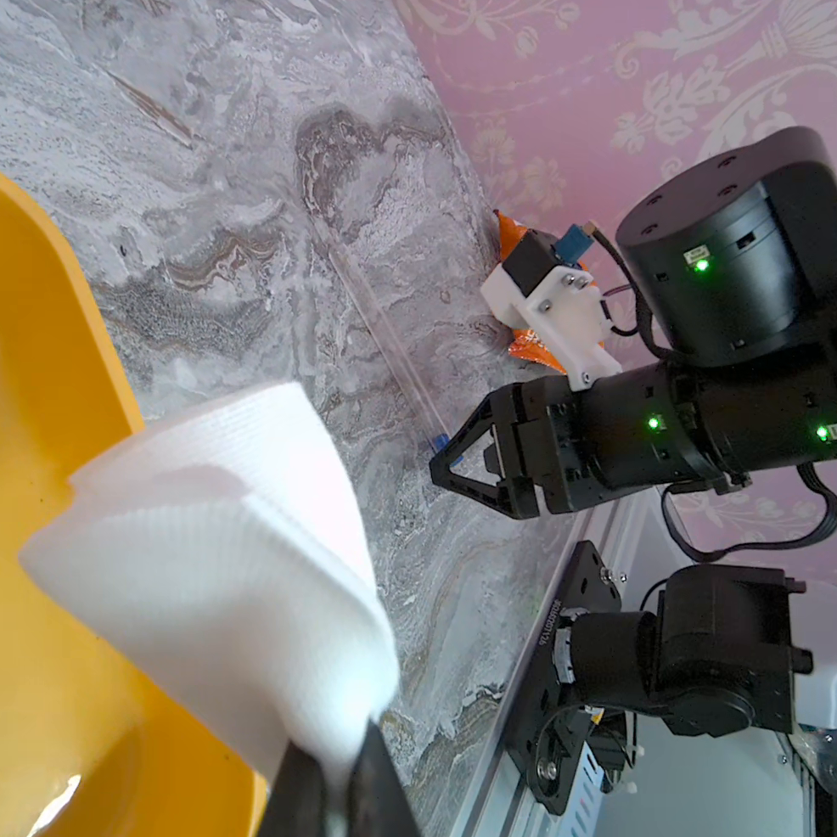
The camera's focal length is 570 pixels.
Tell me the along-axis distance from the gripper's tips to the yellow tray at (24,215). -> 12.9cm.
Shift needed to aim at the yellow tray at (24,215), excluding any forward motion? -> Left by 10.0cm; up by 6.2cm.
